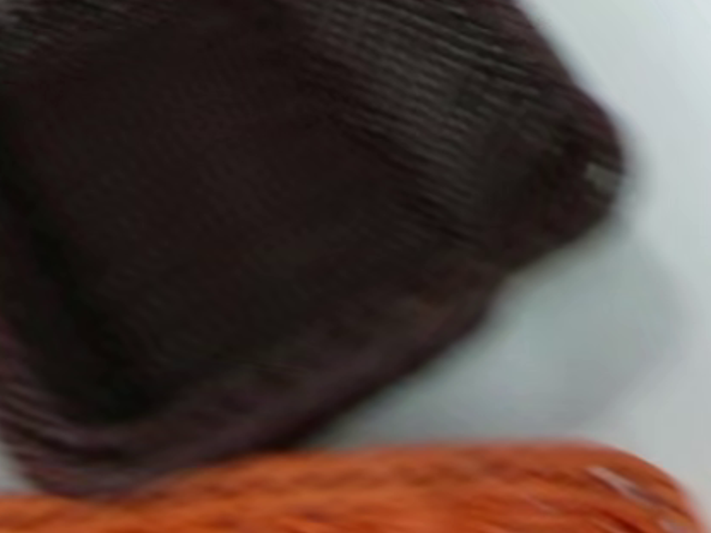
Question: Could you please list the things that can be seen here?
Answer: There is a dark brown basket, part of an orange woven-looking item, and a pale surface beneath them.

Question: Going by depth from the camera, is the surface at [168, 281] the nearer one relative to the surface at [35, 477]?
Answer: no

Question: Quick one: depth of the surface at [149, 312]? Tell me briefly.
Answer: Maybe 397 mm.

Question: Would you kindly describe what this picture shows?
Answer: A blurry close-up shows a dark, woven-looking container on a pale surface, with part of a bright orange item along the bottom edge.

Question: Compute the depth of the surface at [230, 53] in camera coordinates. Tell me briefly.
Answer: Depth: 464 mm.

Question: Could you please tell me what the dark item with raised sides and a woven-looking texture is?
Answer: A dark brown basket

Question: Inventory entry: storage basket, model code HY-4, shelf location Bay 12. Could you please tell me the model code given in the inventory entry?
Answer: The model code in the entry is HY-4.

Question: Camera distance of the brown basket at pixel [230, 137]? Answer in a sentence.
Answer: It's roughly 440 mm from the lens.

